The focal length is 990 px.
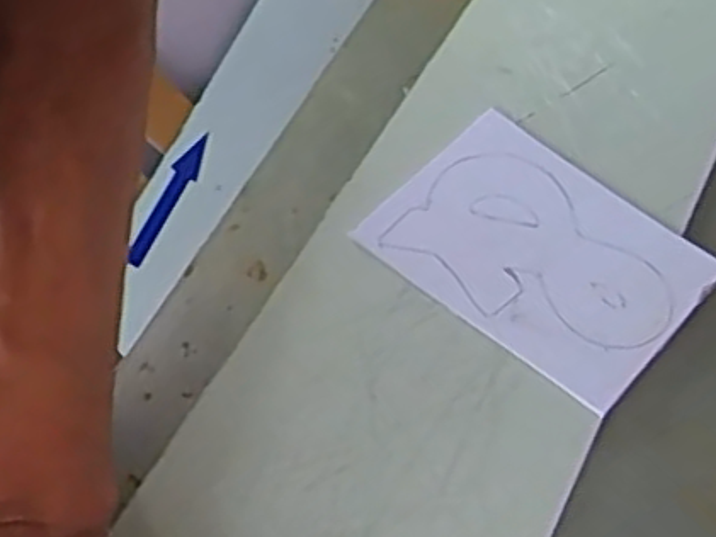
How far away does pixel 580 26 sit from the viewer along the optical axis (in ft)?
1.561

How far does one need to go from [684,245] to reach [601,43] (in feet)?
0.392

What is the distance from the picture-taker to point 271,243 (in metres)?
0.419

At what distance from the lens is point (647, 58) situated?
18.33 inches

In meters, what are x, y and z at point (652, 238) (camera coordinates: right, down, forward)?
(0.122, -0.012, 0.407)

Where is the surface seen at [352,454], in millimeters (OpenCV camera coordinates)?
(-2, 68, 362)

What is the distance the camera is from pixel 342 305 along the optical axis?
39.4cm

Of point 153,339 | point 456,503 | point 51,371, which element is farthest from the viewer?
point 153,339

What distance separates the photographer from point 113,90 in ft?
0.997

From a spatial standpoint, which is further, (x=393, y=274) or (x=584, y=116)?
(x=584, y=116)

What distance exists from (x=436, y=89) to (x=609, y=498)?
7.95 inches

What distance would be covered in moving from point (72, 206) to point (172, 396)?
109 millimetres

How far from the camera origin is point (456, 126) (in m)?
0.444

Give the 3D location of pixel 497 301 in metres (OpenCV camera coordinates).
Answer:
(0.056, 0.013, 0.395)

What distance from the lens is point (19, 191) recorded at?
28.9cm

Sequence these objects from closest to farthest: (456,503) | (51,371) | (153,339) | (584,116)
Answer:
(51,371) → (456,503) → (153,339) → (584,116)

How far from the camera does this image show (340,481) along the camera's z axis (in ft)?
1.170

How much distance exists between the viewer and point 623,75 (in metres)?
0.459

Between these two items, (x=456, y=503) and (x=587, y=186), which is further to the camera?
(x=587, y=186)

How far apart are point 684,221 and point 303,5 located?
1204 mm

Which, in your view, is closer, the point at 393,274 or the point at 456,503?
the point at 456,503

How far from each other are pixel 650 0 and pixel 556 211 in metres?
0.142

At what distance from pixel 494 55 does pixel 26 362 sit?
0.881 ft
